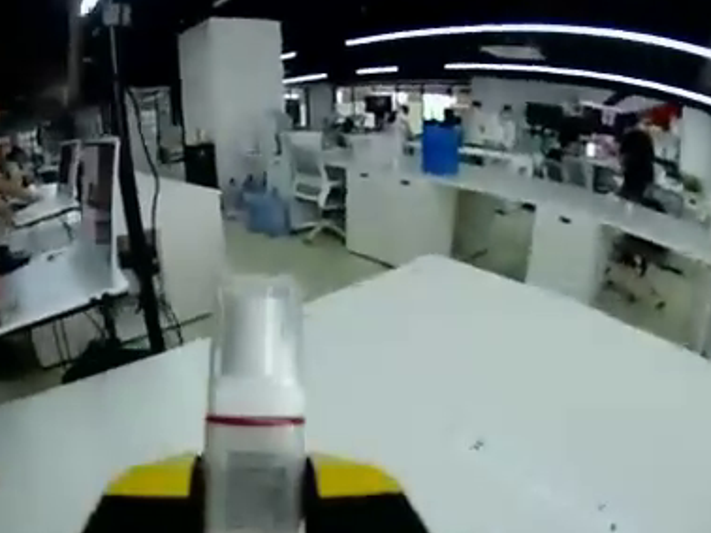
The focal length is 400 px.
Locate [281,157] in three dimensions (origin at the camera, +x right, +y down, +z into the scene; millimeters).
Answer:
(-683, -1053, 3646)

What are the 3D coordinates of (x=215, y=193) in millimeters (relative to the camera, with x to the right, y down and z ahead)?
(-755, -411, 2041)

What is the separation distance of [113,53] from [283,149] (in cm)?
316.8

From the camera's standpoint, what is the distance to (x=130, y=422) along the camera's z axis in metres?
0.454

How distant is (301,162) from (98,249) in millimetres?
3053

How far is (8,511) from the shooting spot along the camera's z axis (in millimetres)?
257

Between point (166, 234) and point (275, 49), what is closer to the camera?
point (166, 234)

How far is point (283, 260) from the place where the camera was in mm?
3085

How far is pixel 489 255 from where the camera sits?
3243 mm

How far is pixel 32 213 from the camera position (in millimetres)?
1133

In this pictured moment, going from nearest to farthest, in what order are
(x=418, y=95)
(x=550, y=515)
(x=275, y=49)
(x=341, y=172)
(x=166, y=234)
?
(x=550, y=515), (x=166, y=234), (x=341, y=172), (x=275, y=49), (x=418, y=95)

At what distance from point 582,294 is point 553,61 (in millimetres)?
3602

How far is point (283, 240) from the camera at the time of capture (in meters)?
3.554

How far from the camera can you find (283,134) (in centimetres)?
361.9

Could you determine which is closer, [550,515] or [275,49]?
[550,515]

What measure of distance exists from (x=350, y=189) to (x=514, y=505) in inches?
111.23

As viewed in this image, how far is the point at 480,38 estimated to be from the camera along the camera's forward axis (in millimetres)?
4354

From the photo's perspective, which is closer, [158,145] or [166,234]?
[166,234]

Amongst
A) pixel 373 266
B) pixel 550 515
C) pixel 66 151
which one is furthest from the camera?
pixel 373 266

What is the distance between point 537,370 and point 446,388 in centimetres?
18.8

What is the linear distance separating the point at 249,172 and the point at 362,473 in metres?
4.404

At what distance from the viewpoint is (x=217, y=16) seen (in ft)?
12.733

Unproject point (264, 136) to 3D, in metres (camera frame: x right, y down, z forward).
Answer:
(-0.944, -1.426, 4.060)
